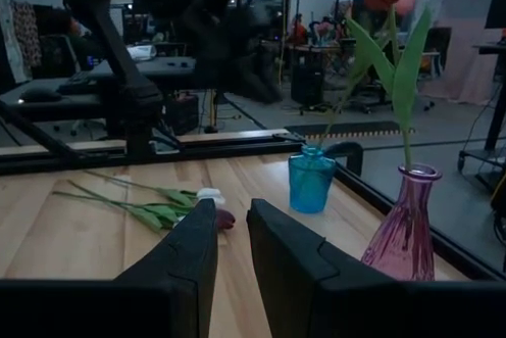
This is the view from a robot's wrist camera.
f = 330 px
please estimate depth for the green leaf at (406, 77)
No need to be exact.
28 cm
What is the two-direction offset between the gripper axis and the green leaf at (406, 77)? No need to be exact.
Right: 16 cm / up: 2 cm
